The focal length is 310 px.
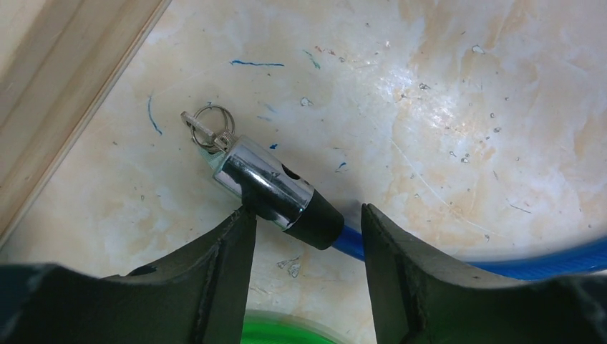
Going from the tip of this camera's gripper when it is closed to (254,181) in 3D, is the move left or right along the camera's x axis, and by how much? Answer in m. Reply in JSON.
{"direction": "left", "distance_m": 0.022}

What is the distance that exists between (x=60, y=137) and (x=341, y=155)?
0.417ft

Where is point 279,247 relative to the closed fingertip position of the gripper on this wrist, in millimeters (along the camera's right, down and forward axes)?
(-15, 19, 8)

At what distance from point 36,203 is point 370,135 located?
168 millimetres

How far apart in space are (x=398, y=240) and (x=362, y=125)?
0.07 m

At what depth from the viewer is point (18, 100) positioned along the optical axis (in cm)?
10.4

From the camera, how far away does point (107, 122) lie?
146 mm

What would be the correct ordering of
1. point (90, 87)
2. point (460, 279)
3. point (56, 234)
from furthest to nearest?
point (56, 234) → point (90, 87) → point (460, 279)

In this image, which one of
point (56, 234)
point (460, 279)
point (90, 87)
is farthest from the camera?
point (56, 234)

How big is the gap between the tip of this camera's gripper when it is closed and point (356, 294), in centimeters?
5.3

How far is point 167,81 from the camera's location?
0.471 feet

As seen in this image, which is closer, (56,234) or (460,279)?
(460,279)

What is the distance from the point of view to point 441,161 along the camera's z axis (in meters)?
0.15

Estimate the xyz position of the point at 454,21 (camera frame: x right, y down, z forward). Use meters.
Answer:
(0.068, -0.069, 0.142)

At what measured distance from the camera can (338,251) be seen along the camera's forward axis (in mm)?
159

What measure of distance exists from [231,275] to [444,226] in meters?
0.11

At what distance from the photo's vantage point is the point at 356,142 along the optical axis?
0.492 ft

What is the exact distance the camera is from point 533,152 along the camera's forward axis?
152 millimetres

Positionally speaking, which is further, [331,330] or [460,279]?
[331,330]

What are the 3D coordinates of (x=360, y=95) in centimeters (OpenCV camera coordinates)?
(2.5, -3.6, 14.6)

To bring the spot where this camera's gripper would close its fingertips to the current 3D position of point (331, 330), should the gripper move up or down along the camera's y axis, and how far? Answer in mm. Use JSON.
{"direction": "down", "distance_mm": 66}

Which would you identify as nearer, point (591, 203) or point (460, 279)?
point (460, 279)

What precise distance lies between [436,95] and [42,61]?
157 millimetres

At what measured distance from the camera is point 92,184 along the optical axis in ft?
0.49

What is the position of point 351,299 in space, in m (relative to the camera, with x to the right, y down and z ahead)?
(0.023, 0.068, 0.163)

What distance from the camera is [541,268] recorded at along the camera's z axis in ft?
0.52

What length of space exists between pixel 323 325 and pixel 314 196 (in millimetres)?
77
